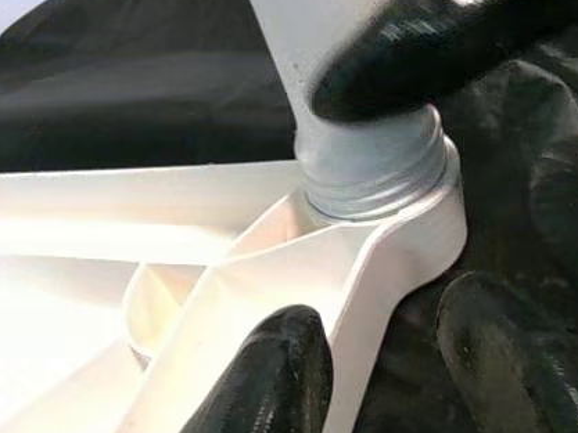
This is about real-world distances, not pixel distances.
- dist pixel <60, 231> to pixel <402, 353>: 20.2 centimeters
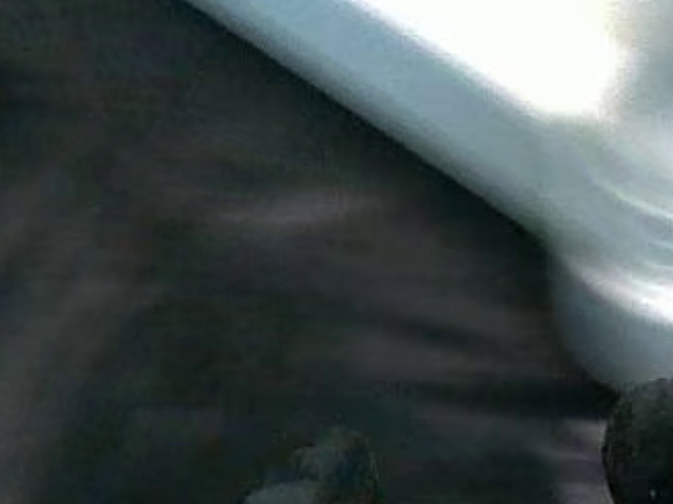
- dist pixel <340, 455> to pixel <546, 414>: 5.5 centimeters
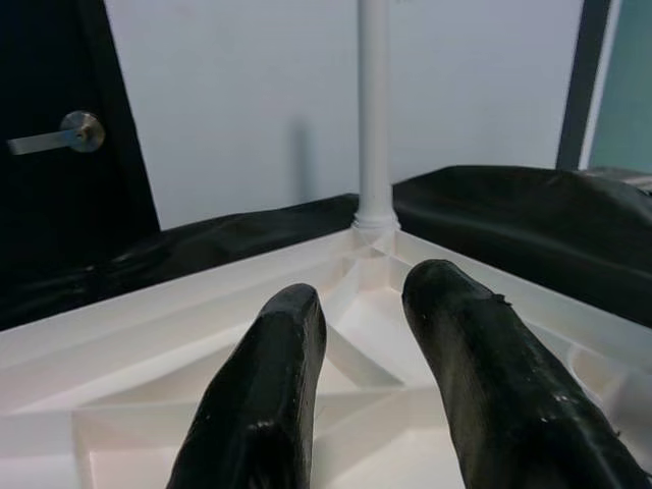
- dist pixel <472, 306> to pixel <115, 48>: 59.5 centimeters
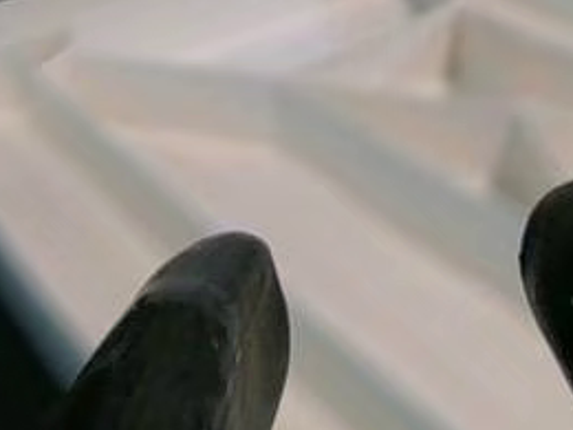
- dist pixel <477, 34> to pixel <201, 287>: 32.8 centimeters
